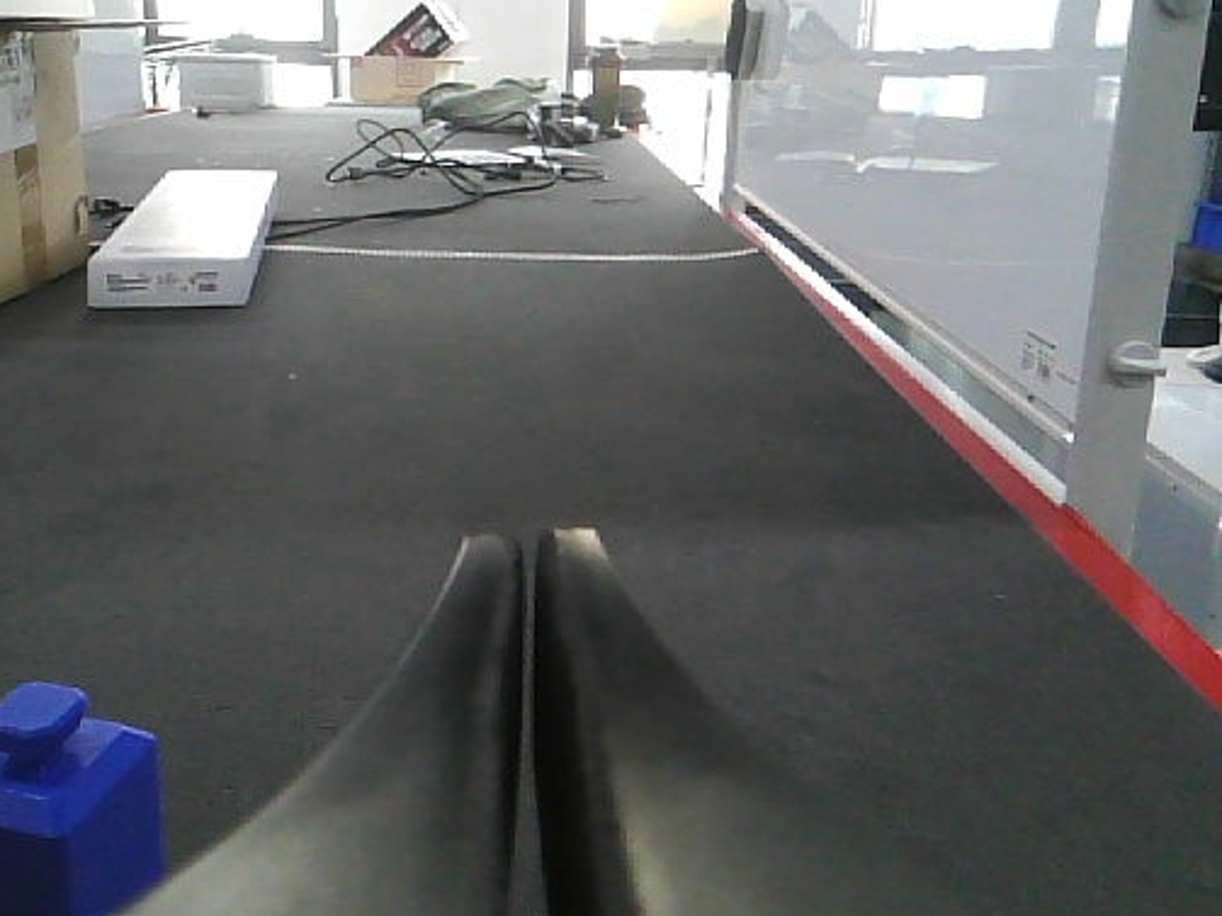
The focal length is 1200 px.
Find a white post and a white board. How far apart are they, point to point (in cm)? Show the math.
White post: pixel (1135, 217), depth: about 63.4 cm
White board: pixel (912, 193), depth: about 101.2 cm
Difference in the image plane: about 5.4 cm
Depth difference = 101.2 - 63.4 = 37.8 cm
Total distance = sqrt(difference in the image plane^2 + depth difference^2) = sqrt(5.4^2 + 37.8^2) = 38.2 cm
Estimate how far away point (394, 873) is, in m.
0.066
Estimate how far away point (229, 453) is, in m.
0.738
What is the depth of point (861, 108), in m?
1.160
